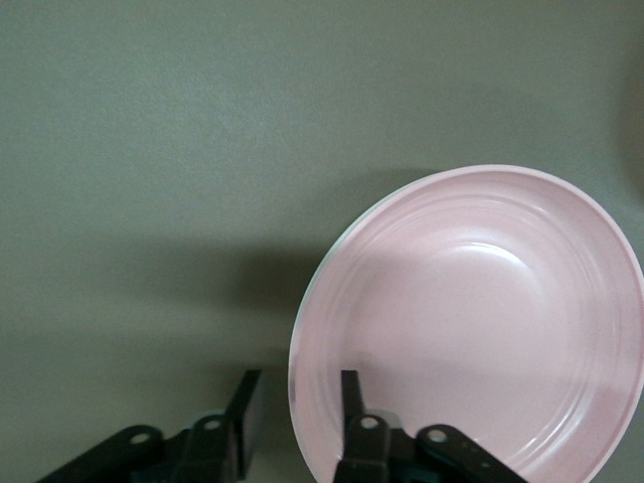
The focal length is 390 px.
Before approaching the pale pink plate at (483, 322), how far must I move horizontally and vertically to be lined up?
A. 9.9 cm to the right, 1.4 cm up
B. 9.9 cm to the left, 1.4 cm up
A. 9.9 cm to the right, 1.4 cm up
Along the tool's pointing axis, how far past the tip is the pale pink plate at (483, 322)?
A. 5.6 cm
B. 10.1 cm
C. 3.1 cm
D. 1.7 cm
A. 5.6 cm
